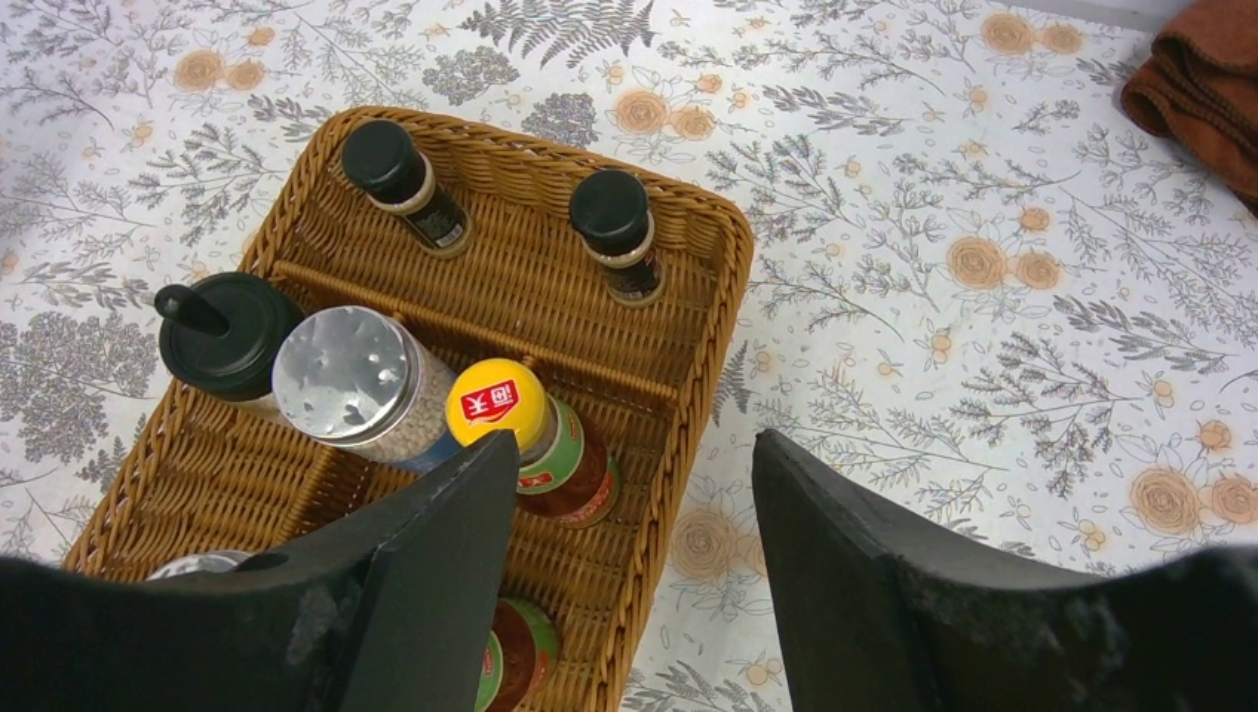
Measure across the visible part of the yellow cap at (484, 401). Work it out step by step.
True size: about 3.2 cm
Endpoints: (448, 399), (546, 407)
Apparent size = sqrt((546 - 448)^2 + (407 - 399)^2) = 98 px
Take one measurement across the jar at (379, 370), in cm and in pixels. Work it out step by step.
True size: about 5.5 cm
Endpoints: (351, 451), (397, 324)
Apparent size = sqrt((397 - 351)^2 + (451 - 324)^2) = 135 px
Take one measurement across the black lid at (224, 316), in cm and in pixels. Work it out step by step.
True size: about 6.0 cm
Endpoints: (194, 385), (244, 273)
Apparent size = sqrt((244 - 194)^2 + (385 - 273)^2) = 123 px
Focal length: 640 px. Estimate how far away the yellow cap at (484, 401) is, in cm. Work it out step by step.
Depth = focal length * true size / apparent size = 640 * 3.2 / 98 = 20.9 cm
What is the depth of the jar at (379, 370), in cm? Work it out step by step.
Depth = focal length * true size / apparent size = 640 * 5.5 / 135 = 26.1 cm
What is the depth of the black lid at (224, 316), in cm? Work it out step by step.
Depth = focal length * true size / apparent size = 640 * 6.0 / 123 = 31.2 cm
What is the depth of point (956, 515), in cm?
38.4
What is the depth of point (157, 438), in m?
0.356
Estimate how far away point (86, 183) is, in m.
0.481
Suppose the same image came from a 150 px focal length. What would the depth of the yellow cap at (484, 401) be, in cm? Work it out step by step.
Depth = focal length * true size / apparent size = 150 * 3.2 / 98 = 4.9 cm
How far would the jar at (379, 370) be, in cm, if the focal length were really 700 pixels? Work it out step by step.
Depth = focal length * true size / apparent size = 700 * 5.5 / 135 = 28.5 cm
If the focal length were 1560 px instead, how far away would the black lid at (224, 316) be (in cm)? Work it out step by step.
Depth = focal length * true size / apparent size = 1560 * 6.0 / 123 = 76.1 cm
